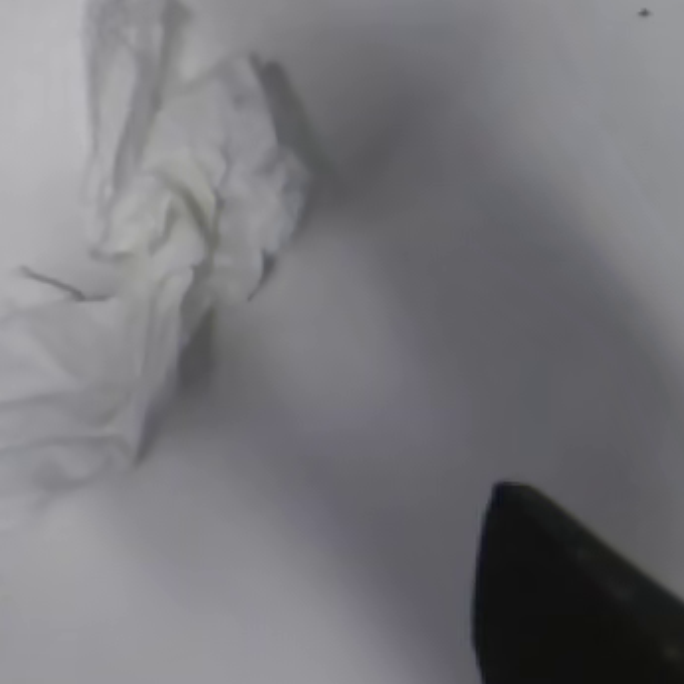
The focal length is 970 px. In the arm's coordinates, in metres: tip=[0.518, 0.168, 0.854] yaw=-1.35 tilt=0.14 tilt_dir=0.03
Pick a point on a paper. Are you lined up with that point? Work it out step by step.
Paper: pixel (40, 399)
Going straight down, the gripper lands at: (206, 365)
Gap right in the image ≈ -0.034 m
Gap up in the image ≈ -0.006 m
Image right, in the arm's axes = (cos(yaw), sin(yaw)) = (cos(-1.35), sin(-1.35)) = (0.219, -0.976)
Image up, in the arm's axes = (-sin(yaw), cos(yaw)) = (0.976, 0.219)
Move = gap right × image right + gap up × image up = -0.034 × (0.219, -0.976) + (-0.006) × (0.976, 0.219) = (-0.013, 0.032) m
Goal = tip + move = (0.518, 0.168) + (-0.013, 0.032) = (0.505, 0.200) m
Distance to move = √((-0.013)² + 0.032²) = 0.035 m
Lined up (within 0.02 m)? 0.035 ≥ 0.02, so no
